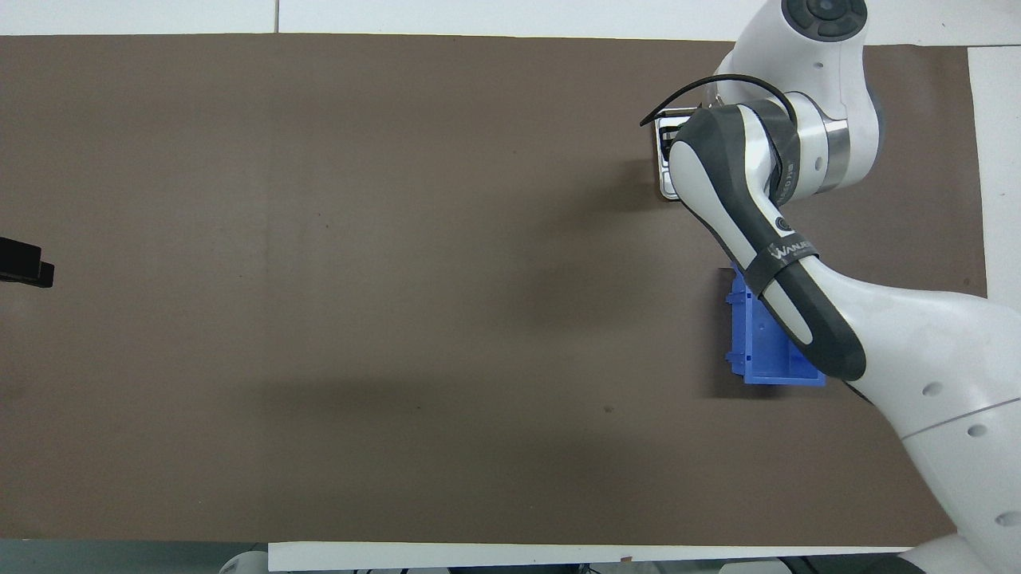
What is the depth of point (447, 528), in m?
0.817
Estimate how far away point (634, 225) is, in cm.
86.0
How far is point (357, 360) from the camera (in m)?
0.843
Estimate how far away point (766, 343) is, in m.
0.846
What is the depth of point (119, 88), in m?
0.879
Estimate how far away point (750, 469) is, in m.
0.835
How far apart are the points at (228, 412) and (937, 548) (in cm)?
85.4
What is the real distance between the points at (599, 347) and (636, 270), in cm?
13.4
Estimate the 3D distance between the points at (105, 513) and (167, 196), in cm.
48.6
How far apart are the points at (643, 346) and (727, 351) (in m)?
0.127
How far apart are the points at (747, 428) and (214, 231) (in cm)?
87.9
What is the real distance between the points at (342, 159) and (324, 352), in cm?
30.8
